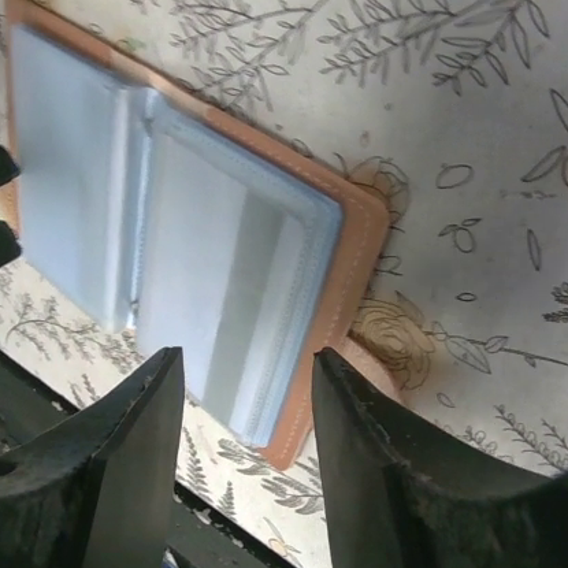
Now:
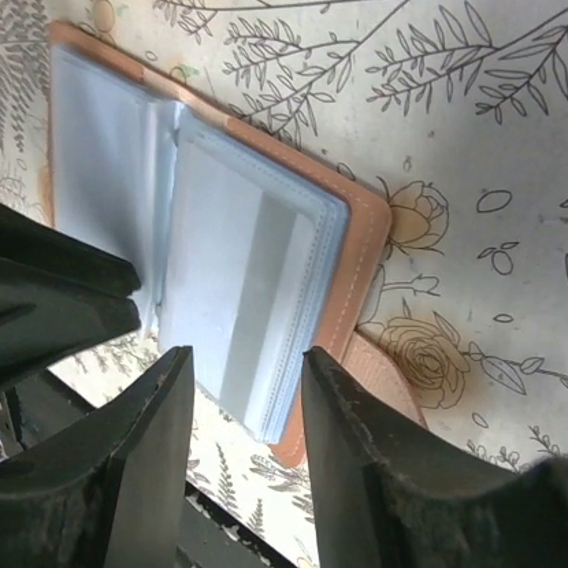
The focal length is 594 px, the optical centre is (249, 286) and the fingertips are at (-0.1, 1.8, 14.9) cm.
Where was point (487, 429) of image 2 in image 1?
[453, 408]
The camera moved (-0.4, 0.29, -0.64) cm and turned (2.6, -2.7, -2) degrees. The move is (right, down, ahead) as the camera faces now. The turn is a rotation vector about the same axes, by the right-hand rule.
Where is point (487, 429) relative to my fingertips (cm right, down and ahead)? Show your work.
Match in image 1: (453, 408)
Lens distortion: small
With the camera's turn undone = (453, 408) rotated by (-2.6, 2.7, 2) degrees = (482, 447)
Disparity in y = 447 − 429 = 18 px
Pixels from centre = 447 − 286 = 161 px
Depth = (focal length × move down − pixels from centre × move ahead) / disparity = (594 × 0.29 − 161 × (-0.64)) / 18 = (172.26 − (-103.04)) / 18 = 275.3 / 18 = 15.3 cm
Right of the camera = (x − centre x) × depth / focal length = (487 − 249) × 15.3 / 594 = 6.1 cm
Down from the camera = (y − centre y) × depth / focal length = (429 − 286) × 15.3 / 594 = 3.7 cm
Offset = (right, down, depth) − fingertips = (6.1, 3.7, 15.3) − (-0.1, 1.8, 14.9) = (6.2, 1.9, 0.4) cm
Between the fingers? no
